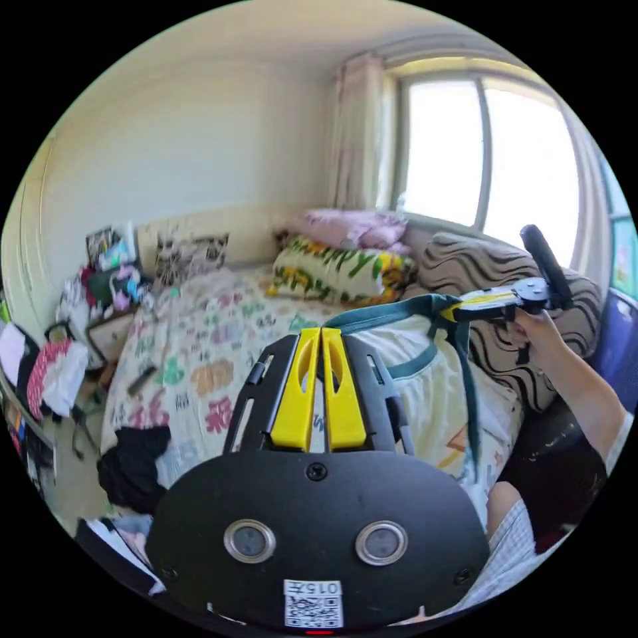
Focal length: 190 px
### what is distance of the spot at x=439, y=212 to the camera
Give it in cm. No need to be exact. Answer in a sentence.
The spot at x=439, y=212 lies at roughly 115 cm from the camera.

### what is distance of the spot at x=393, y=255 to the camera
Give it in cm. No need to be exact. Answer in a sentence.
The spot at x=393, y=255 lies at roughly 102 cm from the camera.

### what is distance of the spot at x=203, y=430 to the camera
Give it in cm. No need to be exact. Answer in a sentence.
The spot at x=203, y=430 lies at roughly 44 cm from the camera.

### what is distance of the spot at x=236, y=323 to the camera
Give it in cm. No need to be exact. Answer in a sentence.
The spot at x=236, y=323 lies at roughly 92 cm from the camera.

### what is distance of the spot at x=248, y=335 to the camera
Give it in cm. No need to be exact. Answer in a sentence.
The spot at x=248, y=335 lies at roughly 84 cm from the camera.

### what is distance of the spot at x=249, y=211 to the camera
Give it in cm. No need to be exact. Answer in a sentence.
The spot at x=249, y=211 lies at roughly 155 cm from the camera.

